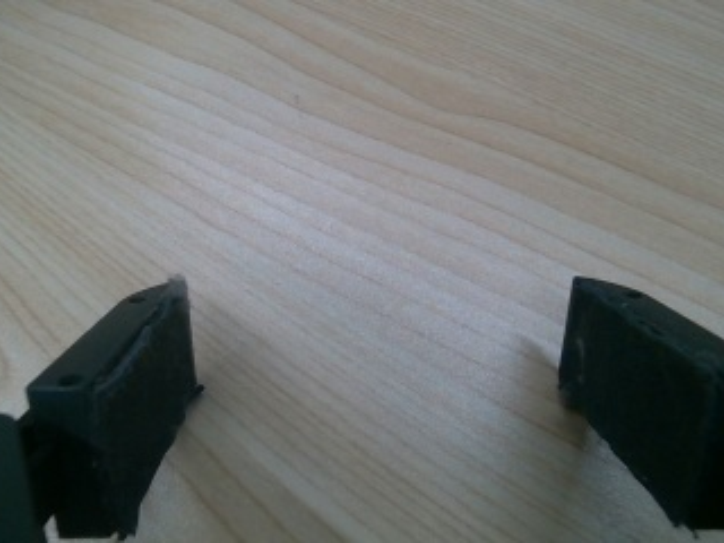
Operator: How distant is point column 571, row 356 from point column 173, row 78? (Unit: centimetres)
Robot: About 14 cm.
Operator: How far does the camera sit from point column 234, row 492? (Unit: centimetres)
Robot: About 10 cm.
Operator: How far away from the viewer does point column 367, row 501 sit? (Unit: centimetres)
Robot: About 10 cm.
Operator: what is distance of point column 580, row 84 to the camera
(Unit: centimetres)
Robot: About 16 cm.
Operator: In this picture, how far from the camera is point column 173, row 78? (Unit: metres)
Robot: About 0.15 m.
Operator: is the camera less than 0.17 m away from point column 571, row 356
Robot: Yes.
